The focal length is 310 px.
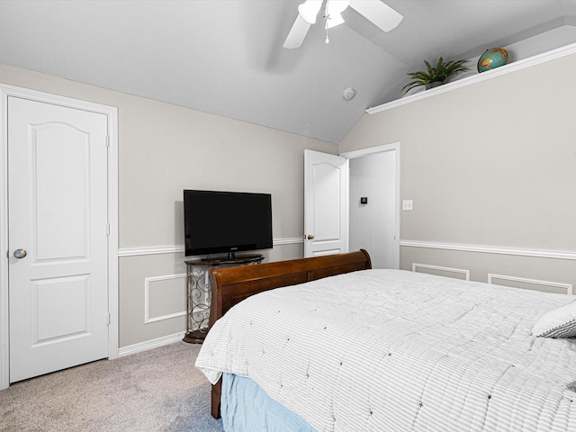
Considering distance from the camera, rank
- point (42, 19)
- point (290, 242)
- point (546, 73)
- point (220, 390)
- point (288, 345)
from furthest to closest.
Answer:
point (290, 242) → point (546, 73) → point (42, 19) → point (220, 390) → point (288, 345)

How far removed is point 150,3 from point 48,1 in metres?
0.62

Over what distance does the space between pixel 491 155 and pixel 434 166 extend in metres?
0.55

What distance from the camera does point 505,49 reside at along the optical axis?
306cm

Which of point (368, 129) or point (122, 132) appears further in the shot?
point (368, 129)

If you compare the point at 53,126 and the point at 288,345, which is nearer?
the point at 288,345

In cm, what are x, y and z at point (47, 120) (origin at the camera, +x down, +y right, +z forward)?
(-72, -181, 236)

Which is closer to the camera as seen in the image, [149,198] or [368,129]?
[149,198]

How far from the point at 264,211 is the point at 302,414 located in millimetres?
2464

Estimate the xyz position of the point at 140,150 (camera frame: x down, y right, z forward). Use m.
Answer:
(-0.58, -1.31, 2.80)

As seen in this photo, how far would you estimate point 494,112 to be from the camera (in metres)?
2.95

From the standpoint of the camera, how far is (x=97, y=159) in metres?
2.58

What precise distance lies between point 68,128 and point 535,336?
314cm

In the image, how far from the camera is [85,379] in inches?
90.9

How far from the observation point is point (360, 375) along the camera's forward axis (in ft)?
3.38

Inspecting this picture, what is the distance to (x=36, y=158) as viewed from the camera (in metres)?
2.32

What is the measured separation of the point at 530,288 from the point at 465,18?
7.96 ft

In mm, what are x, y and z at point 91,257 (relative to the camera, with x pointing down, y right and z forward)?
(341, -1604, 2566)

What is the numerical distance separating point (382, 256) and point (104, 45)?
4.39m

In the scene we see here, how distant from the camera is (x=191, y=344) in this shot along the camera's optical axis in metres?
2.96

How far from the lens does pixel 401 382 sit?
0.94 metres

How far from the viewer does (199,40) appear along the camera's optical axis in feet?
8.45

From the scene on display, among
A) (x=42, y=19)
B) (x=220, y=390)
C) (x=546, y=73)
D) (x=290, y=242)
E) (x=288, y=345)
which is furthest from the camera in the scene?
(x=290, y=242)
